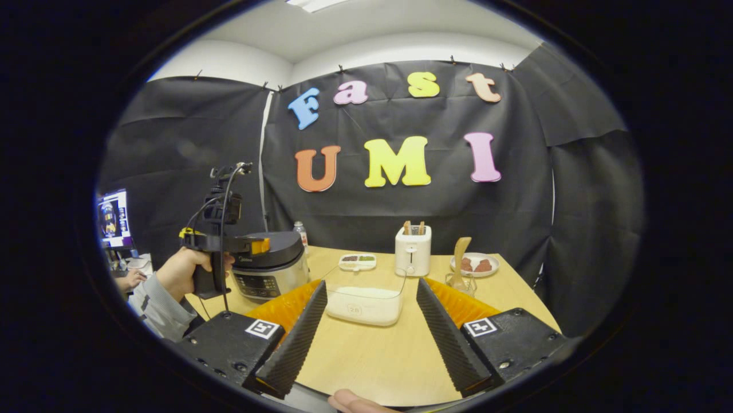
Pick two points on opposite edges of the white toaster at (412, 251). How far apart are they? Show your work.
Real size ≈ 12.5 cm
Opposite edges: (395, 251), (430, 251)
Apparent size = 430 − 395 = 35 px
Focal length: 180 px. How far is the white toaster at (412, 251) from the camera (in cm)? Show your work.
Distance = focal length × real size ÷ apparent size = 180 × 12.5 ÷ 35 = 64.3 cm
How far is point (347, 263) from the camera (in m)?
0.750
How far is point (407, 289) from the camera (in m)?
0.541
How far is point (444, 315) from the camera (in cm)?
8.4
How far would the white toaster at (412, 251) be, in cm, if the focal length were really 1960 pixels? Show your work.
Distance = focal length × real size ÷ apparent size = 1960 × 12.5 ÷ 35 = 700.0 cm
